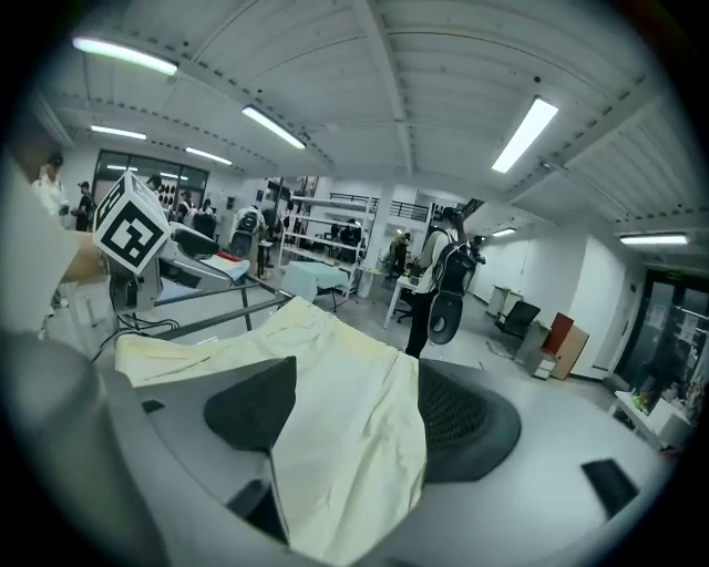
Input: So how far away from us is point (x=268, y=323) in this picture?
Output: 1.3 ft
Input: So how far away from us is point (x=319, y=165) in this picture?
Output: 12.0 ft
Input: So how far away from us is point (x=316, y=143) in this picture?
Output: 8.8 ft
